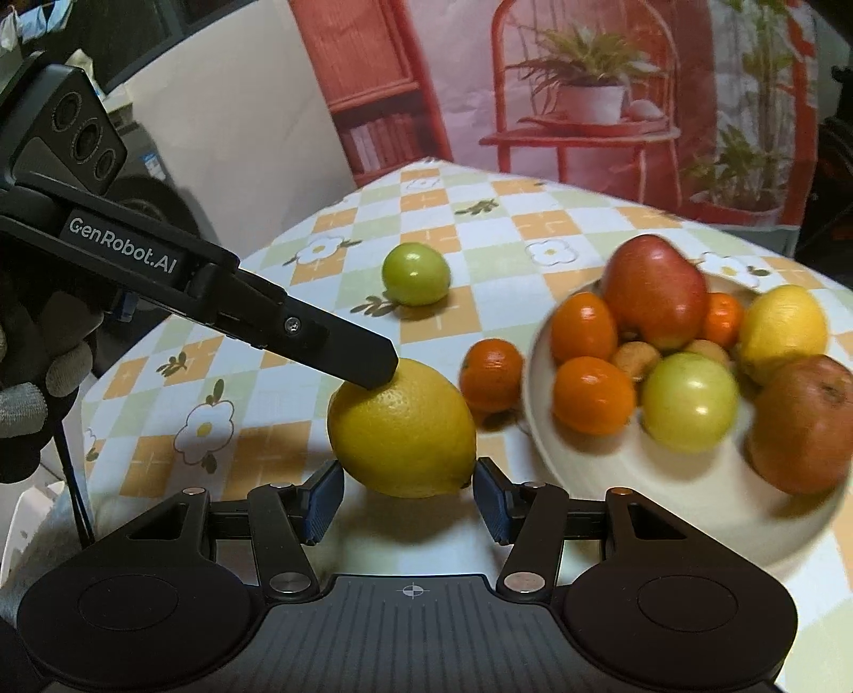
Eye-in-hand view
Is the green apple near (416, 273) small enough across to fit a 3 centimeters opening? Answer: no
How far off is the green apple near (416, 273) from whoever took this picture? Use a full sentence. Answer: Along the camera's viewing axis, the green apple near (416, 273) is 26.2 centimeters out.
